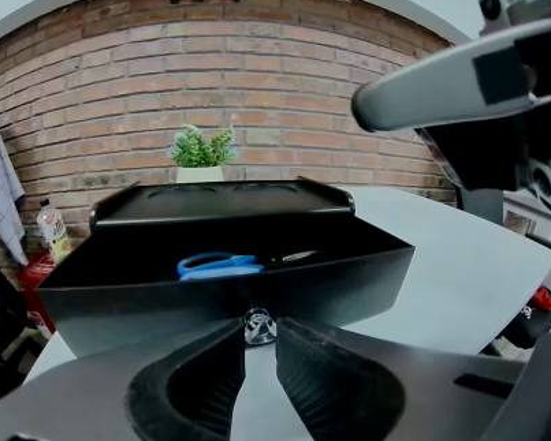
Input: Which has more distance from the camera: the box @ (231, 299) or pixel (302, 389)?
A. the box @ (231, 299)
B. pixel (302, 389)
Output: A
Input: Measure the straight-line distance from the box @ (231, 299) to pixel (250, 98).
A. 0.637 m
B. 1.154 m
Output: A
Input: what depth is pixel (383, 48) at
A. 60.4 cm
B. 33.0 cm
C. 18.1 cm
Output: A
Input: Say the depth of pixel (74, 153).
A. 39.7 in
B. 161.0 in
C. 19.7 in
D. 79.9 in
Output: C
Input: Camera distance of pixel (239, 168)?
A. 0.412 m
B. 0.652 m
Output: B
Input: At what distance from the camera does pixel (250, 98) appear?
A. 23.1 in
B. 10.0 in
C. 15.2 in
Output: A
